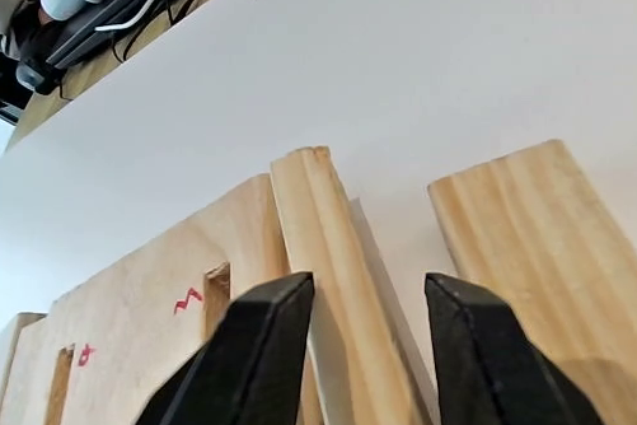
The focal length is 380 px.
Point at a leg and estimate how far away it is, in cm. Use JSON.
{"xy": [332, 219], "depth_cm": 12.0}
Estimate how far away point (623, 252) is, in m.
0.083
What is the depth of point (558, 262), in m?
0.087
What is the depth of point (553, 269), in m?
0.087
